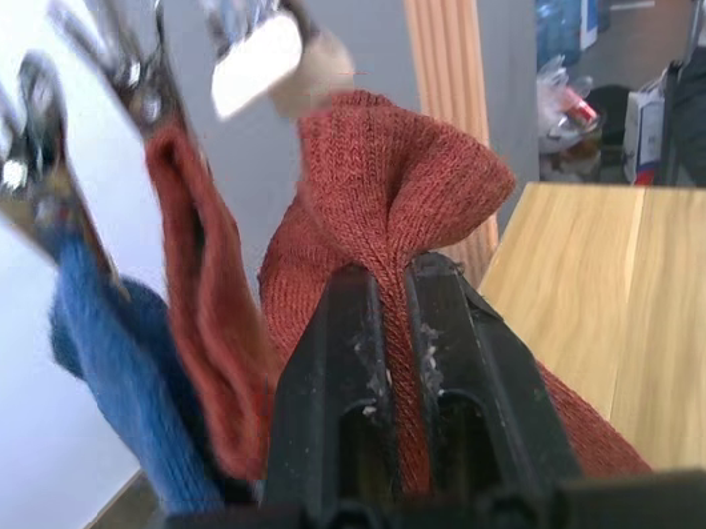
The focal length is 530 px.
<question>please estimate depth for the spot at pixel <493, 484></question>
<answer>6 cm.</answer>
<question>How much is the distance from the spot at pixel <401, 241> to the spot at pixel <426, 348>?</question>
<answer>3 cm.</answer>
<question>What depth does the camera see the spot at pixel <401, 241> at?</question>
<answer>10 cm.</answer>
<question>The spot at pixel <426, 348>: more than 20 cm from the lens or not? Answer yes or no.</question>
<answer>No.</answer>
